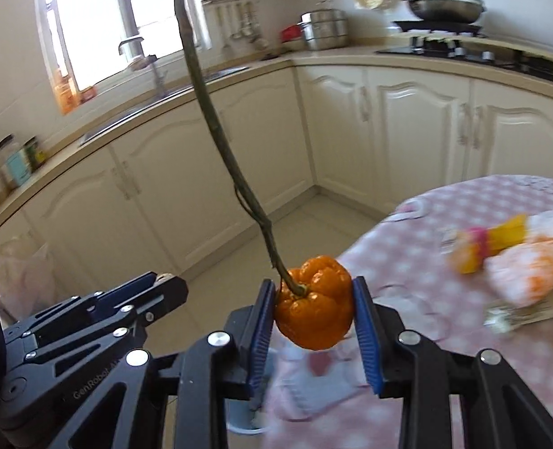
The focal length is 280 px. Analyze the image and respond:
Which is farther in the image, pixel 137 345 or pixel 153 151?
pixel 153 151

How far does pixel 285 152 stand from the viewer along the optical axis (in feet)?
4.260

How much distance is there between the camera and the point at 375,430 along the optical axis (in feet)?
0.417

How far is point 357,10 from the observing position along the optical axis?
1160mm

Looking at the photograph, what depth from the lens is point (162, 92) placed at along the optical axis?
1.181 m

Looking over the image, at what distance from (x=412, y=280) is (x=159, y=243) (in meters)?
1.064

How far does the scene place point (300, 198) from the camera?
1487 millimetres

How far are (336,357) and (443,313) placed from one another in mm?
89

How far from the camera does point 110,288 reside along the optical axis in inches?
39.50

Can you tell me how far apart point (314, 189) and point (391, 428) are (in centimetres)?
144.3

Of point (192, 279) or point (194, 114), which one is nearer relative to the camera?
point (194, 114)

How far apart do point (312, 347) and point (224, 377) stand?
0.053m

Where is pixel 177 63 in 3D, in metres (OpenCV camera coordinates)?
(-0.584, -0.883, 1.288)

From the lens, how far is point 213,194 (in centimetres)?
115.5

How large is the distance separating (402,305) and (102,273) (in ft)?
3.702

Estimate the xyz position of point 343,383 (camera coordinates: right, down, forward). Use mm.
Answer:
(42, 107, 159)

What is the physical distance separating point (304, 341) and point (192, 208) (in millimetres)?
1077

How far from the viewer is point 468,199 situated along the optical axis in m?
0.258

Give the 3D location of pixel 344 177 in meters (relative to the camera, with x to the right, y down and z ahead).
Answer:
(0.324, -0.224, 1.287)

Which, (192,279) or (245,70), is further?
(192,279)

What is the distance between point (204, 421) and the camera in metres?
0.049

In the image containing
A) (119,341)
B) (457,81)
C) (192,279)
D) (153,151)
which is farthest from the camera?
(192,279)

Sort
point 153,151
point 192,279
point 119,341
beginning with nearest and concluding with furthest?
point 119,341
point 153,151
point 192,279
